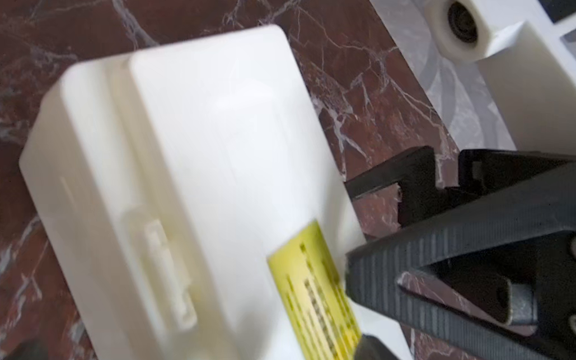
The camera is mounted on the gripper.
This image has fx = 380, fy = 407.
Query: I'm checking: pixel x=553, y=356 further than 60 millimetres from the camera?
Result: yes
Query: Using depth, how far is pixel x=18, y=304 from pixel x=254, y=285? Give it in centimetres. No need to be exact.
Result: They're about 11 centimetres apart.
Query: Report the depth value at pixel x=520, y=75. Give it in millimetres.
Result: Maybe 178 millimetres.
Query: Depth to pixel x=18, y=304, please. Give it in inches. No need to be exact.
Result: Roughly 6 inches.
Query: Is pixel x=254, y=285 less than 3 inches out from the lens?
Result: no
